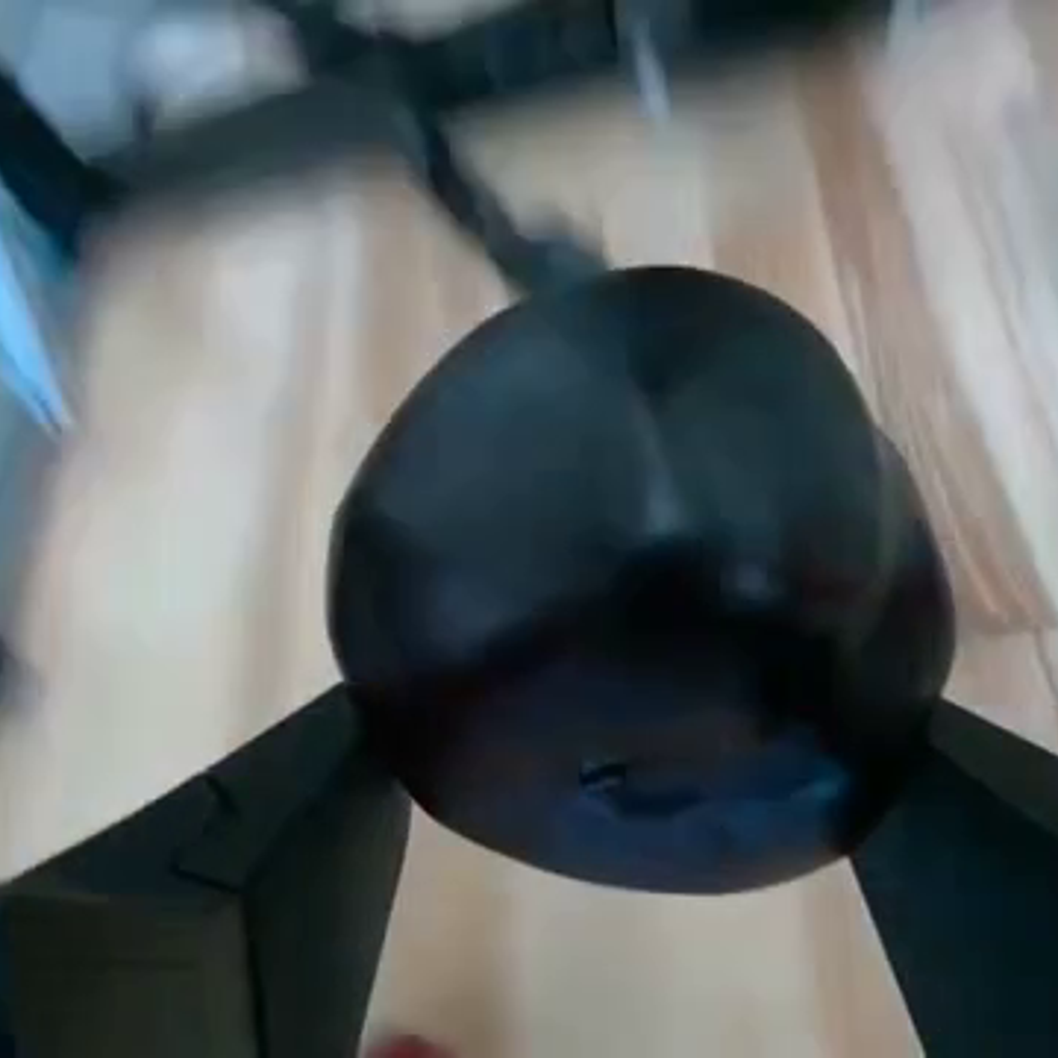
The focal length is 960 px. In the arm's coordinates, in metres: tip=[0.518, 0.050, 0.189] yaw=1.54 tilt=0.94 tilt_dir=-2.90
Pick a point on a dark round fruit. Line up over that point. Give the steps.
Dark round fruit: pixel (636, 574)
Going straight down, the gripper lands at: (625, 696)
Offset right in the picture ≈ 0.012 m
Offset up in the picture ≈ -0.008 m, after correcting for the viewing angle (in raw pixels, the point is above the landing spot)
Picture right, in the arm's axes = (cos(yaw), sin(yaw)) = (cos(1.54), sin(1.54)) = (0.031, 1.000)
Picture up, in the arm's axes = (-sin(yaw), cos(yaw)) = (-1.000, 0.031)
Move = offset right × picture right + offset up × picture up = 0.012 × (0.031, 1.000) + (-0.008) × (-1.000, 0.031) = (0.008, 0.012) m
Target = tip + move = (0.518, 0.050) + (0.008, 0.012) = (0.526, 0.062) m
Length of the move = √(0.008² + 0.012²) = 0.014 m
Lined up already (within 0.02 m)? 0.014 < 0.02, so yes
